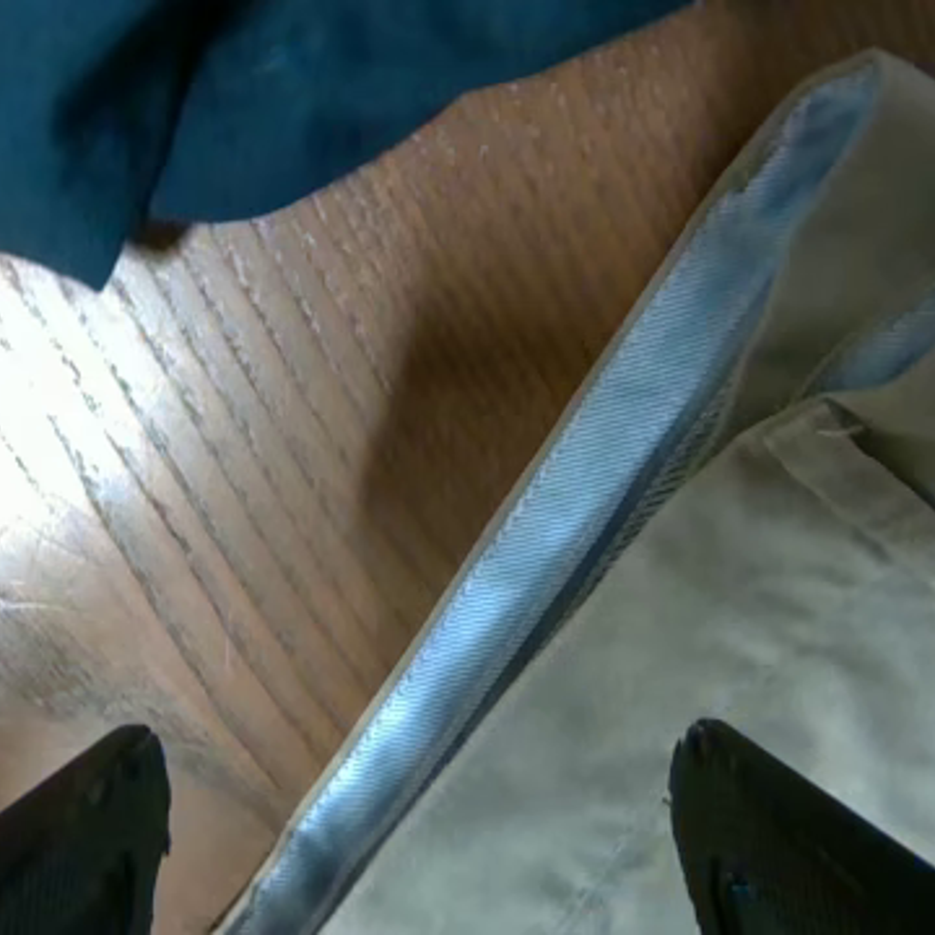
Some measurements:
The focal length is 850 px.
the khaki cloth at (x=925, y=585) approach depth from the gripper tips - 6.1 cm
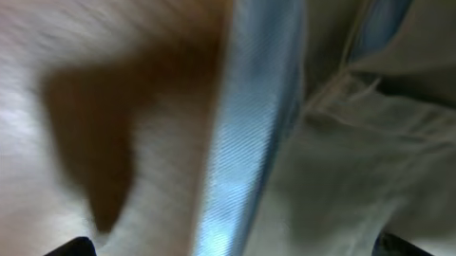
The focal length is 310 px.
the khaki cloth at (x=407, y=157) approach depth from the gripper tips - 2.5 cm
